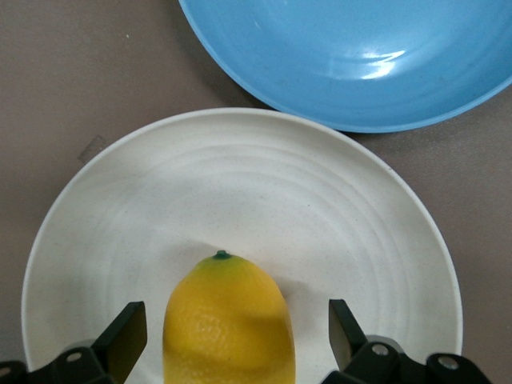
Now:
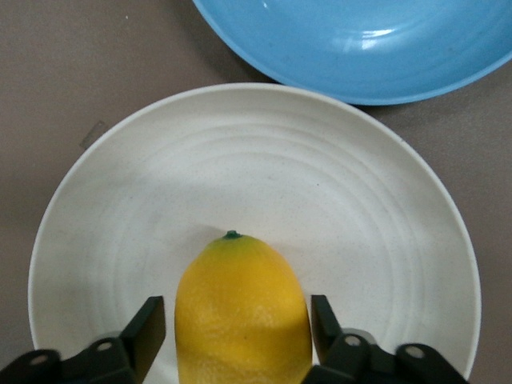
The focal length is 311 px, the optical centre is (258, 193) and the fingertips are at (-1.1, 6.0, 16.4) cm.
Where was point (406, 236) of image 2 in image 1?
[392, 258]
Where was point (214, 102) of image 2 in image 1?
[209, 123]
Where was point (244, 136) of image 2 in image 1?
[238, 156]
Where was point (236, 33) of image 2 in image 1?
[232, 57]
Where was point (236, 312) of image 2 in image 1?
[222, 334]
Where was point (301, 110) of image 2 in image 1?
[293, 134]
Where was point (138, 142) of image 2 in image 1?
[134, 160]
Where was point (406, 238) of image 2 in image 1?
[393, 260]
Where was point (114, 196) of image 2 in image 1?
[110, 210]
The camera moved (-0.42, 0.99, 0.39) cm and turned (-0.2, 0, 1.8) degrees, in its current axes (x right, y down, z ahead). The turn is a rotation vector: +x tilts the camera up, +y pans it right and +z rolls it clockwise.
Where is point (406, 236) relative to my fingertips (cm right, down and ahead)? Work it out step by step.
Match in image 1: (392, 258)
Lens distortion: small
With the camera's turn undone = (392, 258) rotated by (0.2, 0, -1.8) degrees = (394, 253)
Disparity in y = 253 - 236 = 17 px
Pixels from centre = 253 - 193 = 60 px
Depth = (focal length * move down - pixels from centre * move ahead) / disparity = (311 * 0.99 - 60 * 0.39) / 17 = (307.89 - 23.4) / 17 = 284.49 / 17 = 16.7 cm
Right of the camera = (x - centre x) * depth / focal length = (406 - 258) * 16.7 / 311 = 7.9 cm
Down from the camera = (y - centre y) * depth / focal length = (236 - 193) * 16.7 / 311 = 2.3 cm
From the fingertips = (right, down, depth) - fingertips = (7.9, 2.3, 16.7) - (-1.1, 6.0, 16.4) = (9.0, -3.7, 0.3) cm
Would closing now pinch that exact spot? no
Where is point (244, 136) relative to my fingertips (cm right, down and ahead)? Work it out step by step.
Match in image 1: (238, 156)
Lens distortion: small
With the camera's turn undone = (238, 156) rotated by (0.2, 0, -1.8) degrees = (237, 156)
Disparity in y = 156 - 136 = 20 px
Pixels from centre = 156 - 193 = -37 px
Depth = (focal length * move down - pixels from centre * move ahead) / disparity = (311 * 0.99 - (-37) * 0.39) / 20 = (307.89 - (-14.43)) / 20 = 322.32 / 20 = 16.1 cm
Right of the camera = (x - centre x) * depth / focal length = (244 - 258) * 16.1 / 311 = -0.7 cm
Down from the camera = (y - centre y) * depth / focal length = (136 - 193) * 16.1 / 311 = -3.0 cm
From the fingertips = (right, down, depth) - fingertips = (-0.7, -3.0, 16.1) - (-1.1, 6.0, 16.4) = (0.4, -9.0, -0.3) cm
Would closing now pinch that exact spot? no
